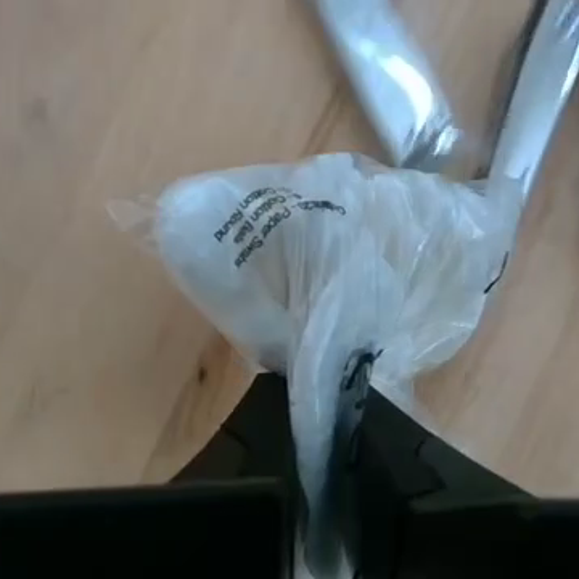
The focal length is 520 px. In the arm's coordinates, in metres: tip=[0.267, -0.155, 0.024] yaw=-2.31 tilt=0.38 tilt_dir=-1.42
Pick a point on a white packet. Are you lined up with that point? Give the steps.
White packet: at (332, 254)
Spot straight below the gripper: (276, 361)
Gap right in the picture ≈ -0.002 m
Gap up in the picture ≈ 0.027 m
Picture right, in the arm's axes = (cos(yaw), sin(yaw)) = (cos(-2.31), sin(-2.31)) = (-0.674, -0.739)
Picture up, in the arm's axes = (-sin(yaw), cos(yaw)) = (0.739, -0.674)
Move = gap right * picture right + gap up * picture up = -0.002 * (-0.674, -0.739) + 0.027 * (0.739, -0.674) = (0.021, -0.017) m
Goal = tip + move = (0.267, -0.155) + (0.021, -0.017) = (0.288, -0.172) m
Length of the move = sqrt(0.021^2 + (-0.017)^2) = 0.027 m
Lined up (within 0.02 m)? 0.027 >= 0.02, so no
